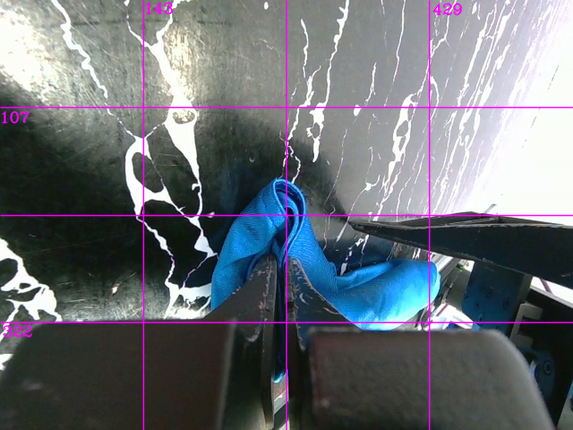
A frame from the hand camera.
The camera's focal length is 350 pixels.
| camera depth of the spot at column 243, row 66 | 11.1 centimetres |
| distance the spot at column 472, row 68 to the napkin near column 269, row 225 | 23.8 centimetres |
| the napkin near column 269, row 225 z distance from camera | 13.2 centimetres |
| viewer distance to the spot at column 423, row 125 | 24.3 centimetres |
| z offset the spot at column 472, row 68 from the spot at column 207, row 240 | 14.1 centimetres |
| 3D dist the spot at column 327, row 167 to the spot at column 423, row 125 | 11.2 centimetres |
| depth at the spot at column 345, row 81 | 15.5 centimetres |
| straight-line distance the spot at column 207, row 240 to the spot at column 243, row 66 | 6.2 centimetres |
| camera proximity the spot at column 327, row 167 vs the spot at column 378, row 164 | the spot at column 327, row 167 |
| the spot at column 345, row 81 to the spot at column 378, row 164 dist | 7.2 centimetres |
